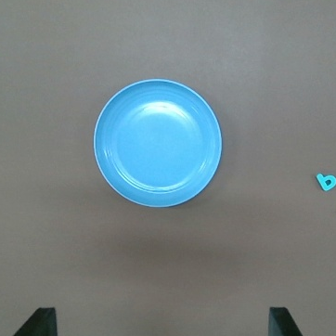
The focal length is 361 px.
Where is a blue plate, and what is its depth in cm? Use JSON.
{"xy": [157, 143], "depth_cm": 57.5}
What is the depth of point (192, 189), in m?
0.573
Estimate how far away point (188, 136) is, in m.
0.572
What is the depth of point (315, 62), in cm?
55.4
